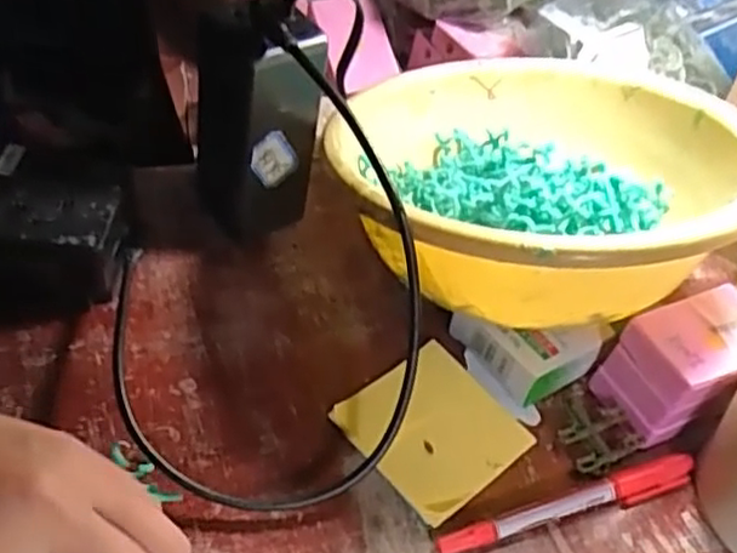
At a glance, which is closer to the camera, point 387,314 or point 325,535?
point 325,535

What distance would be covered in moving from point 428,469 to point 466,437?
0.099 feet

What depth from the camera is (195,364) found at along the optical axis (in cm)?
39.2

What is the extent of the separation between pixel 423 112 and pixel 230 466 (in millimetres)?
264

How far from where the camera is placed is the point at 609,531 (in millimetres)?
368

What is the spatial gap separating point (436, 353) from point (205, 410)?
0.418ft

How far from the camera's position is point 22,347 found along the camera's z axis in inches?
15.02

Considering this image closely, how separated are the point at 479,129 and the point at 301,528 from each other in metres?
0.294

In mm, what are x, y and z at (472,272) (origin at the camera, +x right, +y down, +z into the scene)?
(49, -2, 368)

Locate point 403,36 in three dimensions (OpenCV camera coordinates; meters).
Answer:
(0.027, -0.193, 0.623)

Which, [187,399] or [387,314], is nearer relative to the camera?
[187,399]

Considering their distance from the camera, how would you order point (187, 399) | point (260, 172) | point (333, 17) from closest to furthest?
point (187, 399)
point (260, 172)
point (333, 17)

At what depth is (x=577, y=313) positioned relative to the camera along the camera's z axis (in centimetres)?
37.7

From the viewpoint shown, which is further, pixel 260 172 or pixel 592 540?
pixel 260 172

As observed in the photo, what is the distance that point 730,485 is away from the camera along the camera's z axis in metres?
0.368

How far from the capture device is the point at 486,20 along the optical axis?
56.3 cm

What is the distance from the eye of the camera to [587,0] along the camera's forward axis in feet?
1.746

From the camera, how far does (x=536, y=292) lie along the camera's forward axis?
1.201 feet

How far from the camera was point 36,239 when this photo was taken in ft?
1.215

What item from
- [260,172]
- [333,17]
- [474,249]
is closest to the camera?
[474,249]

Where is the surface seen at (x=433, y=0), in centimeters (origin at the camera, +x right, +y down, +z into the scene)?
(4.7, -20.2, 56.7)

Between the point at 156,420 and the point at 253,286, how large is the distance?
10.4 cm

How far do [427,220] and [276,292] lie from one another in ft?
0.416
